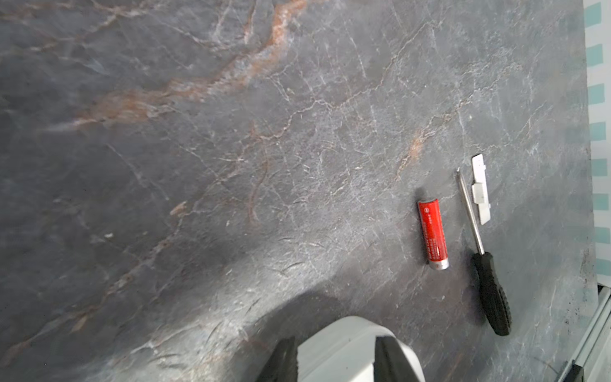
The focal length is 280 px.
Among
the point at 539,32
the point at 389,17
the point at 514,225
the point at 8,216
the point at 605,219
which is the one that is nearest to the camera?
the point at 8,216

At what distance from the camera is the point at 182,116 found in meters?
0.119

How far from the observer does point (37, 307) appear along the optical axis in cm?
9.8

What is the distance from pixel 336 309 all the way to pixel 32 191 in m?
0.136

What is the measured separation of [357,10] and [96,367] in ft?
0.658

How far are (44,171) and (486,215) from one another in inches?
11.25

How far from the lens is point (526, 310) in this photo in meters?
0.282

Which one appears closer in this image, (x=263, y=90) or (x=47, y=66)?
(x=47, y=66)

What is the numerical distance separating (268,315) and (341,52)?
138mm

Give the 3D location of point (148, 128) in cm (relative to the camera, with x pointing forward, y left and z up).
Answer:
(11.4, 5.9, 2.2)

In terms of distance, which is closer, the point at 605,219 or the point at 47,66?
the point at 47,66

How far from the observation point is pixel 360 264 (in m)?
0.165

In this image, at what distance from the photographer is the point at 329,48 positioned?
6.11 inches

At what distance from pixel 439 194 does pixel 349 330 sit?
12.2cm

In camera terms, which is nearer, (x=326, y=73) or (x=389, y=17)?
(x=326, y=73)

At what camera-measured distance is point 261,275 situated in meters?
0.135

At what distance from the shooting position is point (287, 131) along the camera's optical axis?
0.466ft

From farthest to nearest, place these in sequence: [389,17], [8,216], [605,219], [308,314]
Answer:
[605,219], [389,17], [308,314], [8,216]

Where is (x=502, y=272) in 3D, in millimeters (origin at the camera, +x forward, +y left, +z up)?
(255, -195, -75)

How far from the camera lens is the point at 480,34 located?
234 millimetres

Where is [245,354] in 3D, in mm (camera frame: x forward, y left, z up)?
(131, 27, -71)

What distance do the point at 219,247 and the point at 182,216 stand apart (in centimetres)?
1.9

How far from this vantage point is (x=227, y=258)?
0.127m
